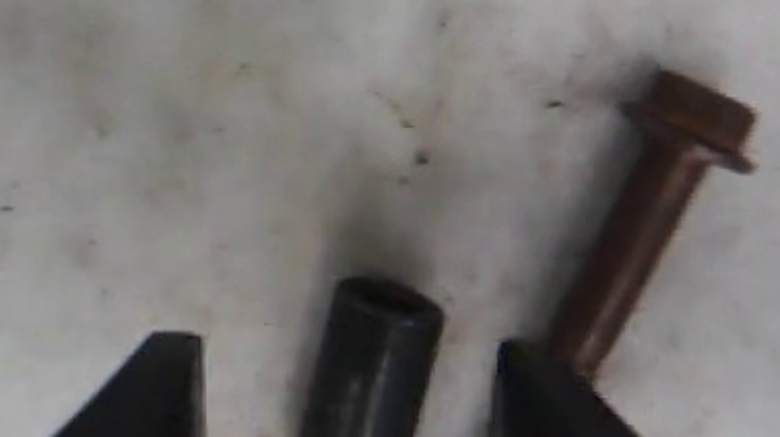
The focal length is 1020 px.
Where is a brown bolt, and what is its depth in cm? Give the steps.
Pixel: (651, 219)
Opposite edges: (555, 311), (721, 93)
Apparent size = sqrt((721 - 555)^2 + (311 - 93)^2) = 274 px
True size ≈ 4.5 cm
Depth = focal length * true size / apparent size = 1020 * 4.5 / 274 = 16.8 cm
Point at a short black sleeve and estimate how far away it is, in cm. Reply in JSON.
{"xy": [368, 394], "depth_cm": 15.6}
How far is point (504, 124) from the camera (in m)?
0.166
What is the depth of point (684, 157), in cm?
15.3
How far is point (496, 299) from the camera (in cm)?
17.0
